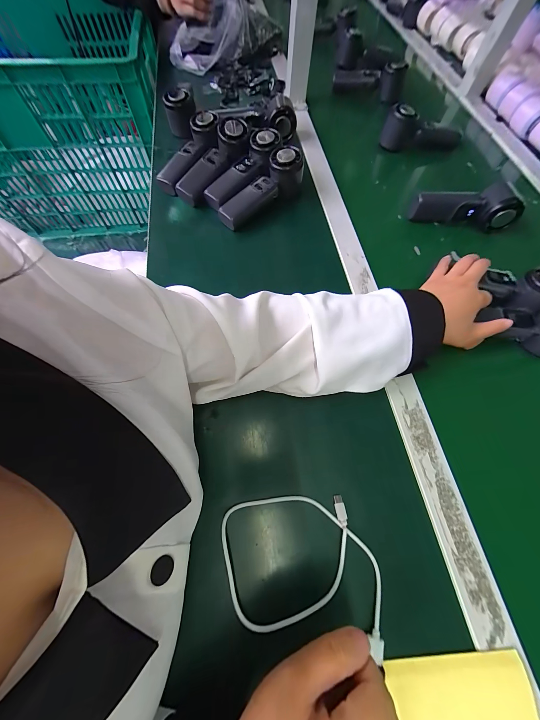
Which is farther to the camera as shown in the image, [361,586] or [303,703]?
[361,586]

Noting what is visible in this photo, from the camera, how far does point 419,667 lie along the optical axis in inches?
8.10

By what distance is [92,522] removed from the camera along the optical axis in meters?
0.157

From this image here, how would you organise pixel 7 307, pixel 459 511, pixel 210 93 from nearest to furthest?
1. pixel 7 307
2. pixel 459 511
3. pixel 210 93

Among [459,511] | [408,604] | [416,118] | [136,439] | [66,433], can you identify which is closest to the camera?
[66,433]

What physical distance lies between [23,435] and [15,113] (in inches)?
35.59

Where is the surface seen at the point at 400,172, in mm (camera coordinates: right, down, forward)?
(300, -431, 560)

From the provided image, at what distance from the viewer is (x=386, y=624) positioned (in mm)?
215

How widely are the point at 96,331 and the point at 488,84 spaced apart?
1.000 m

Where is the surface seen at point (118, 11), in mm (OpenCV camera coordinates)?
(-445, -1022, 715)

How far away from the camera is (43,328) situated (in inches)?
5.16

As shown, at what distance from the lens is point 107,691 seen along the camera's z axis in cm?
14.6

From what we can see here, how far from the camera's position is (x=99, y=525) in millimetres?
159

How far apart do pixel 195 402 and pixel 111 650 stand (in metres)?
0.182

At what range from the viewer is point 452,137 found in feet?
1.648

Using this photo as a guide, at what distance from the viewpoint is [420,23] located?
2.371 feet

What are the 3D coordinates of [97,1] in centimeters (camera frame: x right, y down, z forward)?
(-51.0, -106.3, 72.2)

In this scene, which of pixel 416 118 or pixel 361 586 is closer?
pixel 361 586

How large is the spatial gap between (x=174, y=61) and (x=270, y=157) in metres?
0.550

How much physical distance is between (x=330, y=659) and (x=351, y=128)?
0.991m

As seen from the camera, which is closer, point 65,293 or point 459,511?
point 65,293

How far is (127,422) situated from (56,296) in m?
0.091

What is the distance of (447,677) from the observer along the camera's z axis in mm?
203
